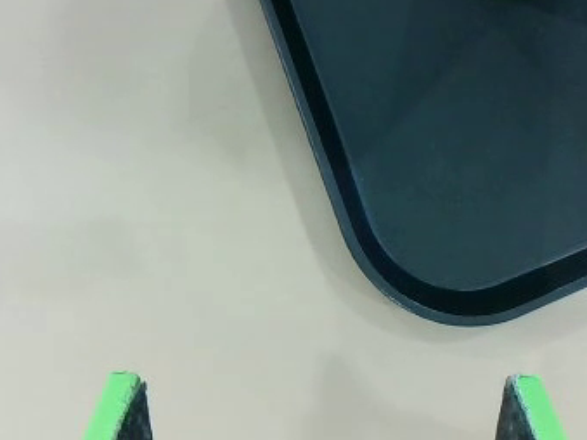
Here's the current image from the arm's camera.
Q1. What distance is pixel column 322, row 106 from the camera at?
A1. 0.267 metres from the camera.

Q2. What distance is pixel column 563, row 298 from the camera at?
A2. 0.275 metres from the camera.

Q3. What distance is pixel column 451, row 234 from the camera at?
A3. 0.269 metres from the camera.

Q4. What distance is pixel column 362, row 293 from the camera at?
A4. 0.271 metres from the camera.

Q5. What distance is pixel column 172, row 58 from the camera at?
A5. 0.272 metres from the camera.

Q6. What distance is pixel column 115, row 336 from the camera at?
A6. 0.265 metres from the camera.

